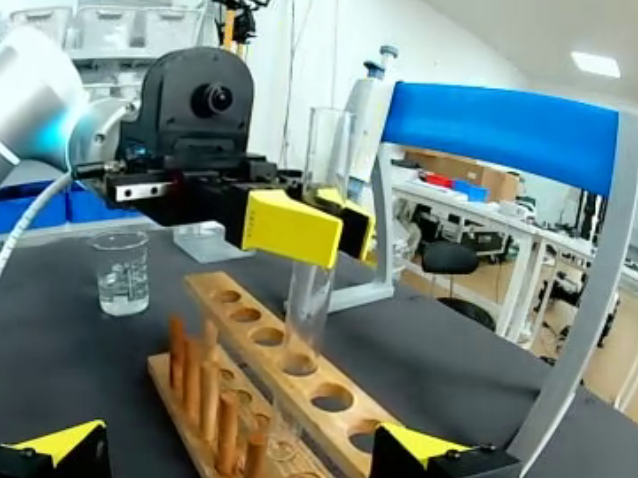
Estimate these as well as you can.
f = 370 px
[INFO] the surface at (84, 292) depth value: 39.9cm
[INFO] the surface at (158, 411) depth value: 23.8cm
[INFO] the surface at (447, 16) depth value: 351.7cm
